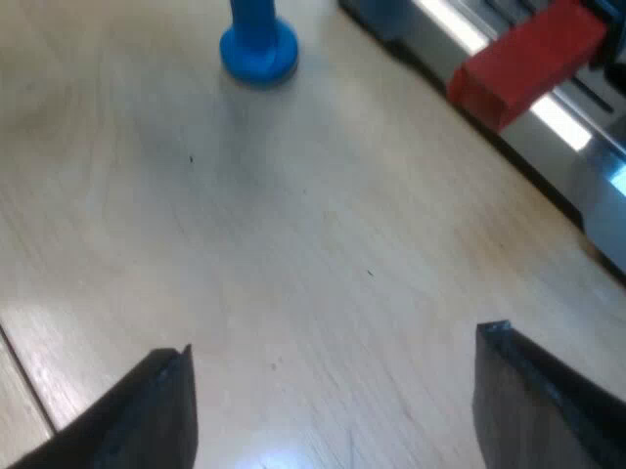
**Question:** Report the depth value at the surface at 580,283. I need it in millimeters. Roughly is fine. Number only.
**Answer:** 326

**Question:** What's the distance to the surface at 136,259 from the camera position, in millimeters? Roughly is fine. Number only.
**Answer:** 339

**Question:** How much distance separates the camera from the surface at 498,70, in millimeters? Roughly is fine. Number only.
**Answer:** 188

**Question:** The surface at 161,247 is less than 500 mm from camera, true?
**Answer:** yes

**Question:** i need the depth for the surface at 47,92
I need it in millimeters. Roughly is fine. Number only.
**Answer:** 391

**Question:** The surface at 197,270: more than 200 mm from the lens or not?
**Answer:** yes

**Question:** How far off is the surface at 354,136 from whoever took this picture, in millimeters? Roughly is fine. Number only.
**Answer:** 371

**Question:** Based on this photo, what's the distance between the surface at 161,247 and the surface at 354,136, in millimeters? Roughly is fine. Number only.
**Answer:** 135

